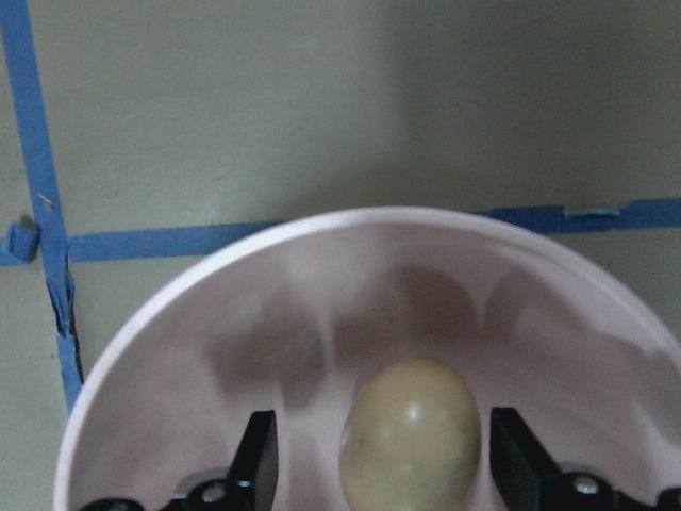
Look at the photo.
### what's the real distance the tan egg at [410, 437] to the pink bowl at [214, 320]
[cm] Answer in JSON.
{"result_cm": 6.5}

### What's the depth to the tan egg at [410, 437]? [cm] Answer in JSON.
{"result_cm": 13.9}

### distance from the surface at [566, 431] to the surface at [283, 247]? [cm] Answer in JSON.
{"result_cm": 10.6}

### Tell me how far into the scene the pink bowl at [214, 320] sits, measured from the camera. [cm] Answer in JSON.
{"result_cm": 14.4}

### I need the depth offset of the surface at [548, 414] relative to the surface at [159, 318], please. [cm] Answer in JSON.
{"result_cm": 4.9}

